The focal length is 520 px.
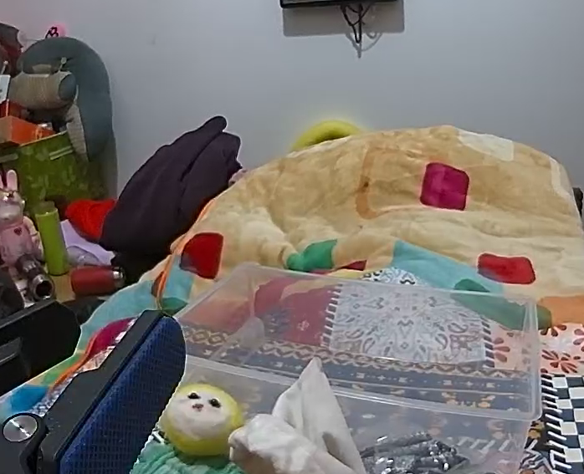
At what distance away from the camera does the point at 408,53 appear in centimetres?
159.4

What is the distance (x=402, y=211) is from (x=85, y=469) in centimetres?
83.0

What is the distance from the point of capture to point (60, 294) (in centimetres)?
111.1

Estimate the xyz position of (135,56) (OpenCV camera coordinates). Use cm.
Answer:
(-62.7, -66.9, 185.7)

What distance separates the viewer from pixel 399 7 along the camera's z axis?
5.062ft

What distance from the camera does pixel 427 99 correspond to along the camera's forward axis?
163.7cm

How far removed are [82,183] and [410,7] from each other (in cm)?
136.0

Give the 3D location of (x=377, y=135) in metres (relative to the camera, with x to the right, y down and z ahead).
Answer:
(0.168, -0.201, 1.001)

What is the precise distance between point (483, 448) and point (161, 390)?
0.23m

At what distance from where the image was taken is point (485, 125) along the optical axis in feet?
5.31

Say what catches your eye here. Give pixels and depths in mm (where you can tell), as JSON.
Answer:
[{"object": "crumpled orange quilt", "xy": [398, 207], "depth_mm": 886}, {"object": "white cloth bag", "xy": [309, 445], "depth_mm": 231}, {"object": "clear plastic bin", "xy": [362, 356]}]

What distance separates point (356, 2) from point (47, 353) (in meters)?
1.62

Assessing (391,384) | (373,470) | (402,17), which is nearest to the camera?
(373,470)

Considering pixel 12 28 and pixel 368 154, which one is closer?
pixel 368 154

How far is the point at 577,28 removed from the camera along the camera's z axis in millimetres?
1398

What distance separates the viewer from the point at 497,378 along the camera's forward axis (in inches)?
15.52

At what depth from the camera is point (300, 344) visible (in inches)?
18.95

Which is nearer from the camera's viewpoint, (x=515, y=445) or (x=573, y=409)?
(x=515, y=445)
